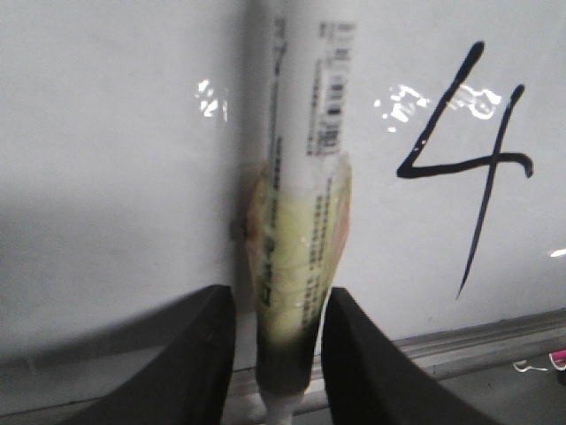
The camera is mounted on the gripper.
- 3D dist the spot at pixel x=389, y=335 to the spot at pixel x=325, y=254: 7.5 centimeters
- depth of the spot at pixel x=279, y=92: 9.0 centimeters
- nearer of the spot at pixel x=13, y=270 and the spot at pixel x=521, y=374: the spot at pixel x=13, y=270
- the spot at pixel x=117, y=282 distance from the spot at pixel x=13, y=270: 2.4 centimeters
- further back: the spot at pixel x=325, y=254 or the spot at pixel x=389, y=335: the spot at pixel x=389, y=335
